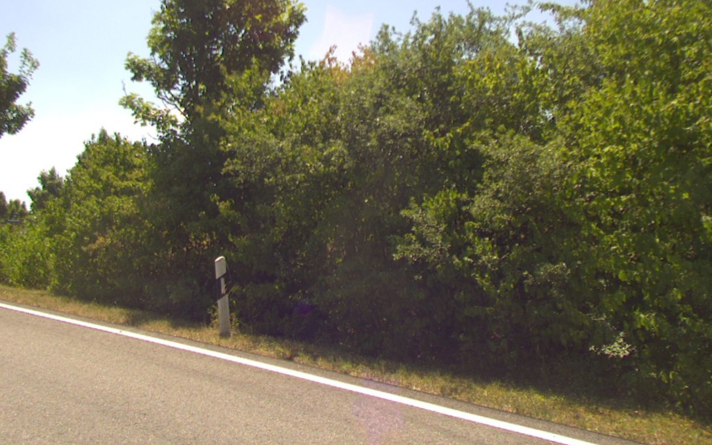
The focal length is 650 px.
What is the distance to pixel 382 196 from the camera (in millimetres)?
8850

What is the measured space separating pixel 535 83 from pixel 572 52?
69 centimetres

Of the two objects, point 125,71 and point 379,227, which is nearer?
point 379,227

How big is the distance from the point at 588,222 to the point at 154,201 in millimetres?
6187

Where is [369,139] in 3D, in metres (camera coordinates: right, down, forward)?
(0.15, -0.92, 7.47)

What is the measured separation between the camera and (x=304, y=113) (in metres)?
8.21

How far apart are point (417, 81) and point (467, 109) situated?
72 cm

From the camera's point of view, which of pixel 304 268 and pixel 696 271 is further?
pixel 304 268

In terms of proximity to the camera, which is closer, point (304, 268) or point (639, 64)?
point (639, 64)

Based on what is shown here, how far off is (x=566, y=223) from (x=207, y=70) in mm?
7672

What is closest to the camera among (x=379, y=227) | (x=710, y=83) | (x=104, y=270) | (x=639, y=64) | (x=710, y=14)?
(x=710, y=83)

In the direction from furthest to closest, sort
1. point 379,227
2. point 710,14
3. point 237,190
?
point 237,190 > point 379,227 > point 710,14

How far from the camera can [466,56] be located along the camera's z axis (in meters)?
8.27

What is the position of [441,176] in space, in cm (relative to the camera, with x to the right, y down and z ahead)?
(96, -50, 757)

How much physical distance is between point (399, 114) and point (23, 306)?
6201 millimetres

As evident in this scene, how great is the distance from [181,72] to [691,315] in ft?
33.9

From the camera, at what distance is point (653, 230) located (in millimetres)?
6492

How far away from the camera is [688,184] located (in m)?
5.66

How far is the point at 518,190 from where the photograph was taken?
265 inches

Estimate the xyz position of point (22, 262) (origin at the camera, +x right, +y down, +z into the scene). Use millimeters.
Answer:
(-7466, 872, 14003)

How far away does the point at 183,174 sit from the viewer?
10235 millimetres

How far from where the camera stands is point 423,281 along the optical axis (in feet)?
21.9

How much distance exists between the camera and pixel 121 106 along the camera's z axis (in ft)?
43.1
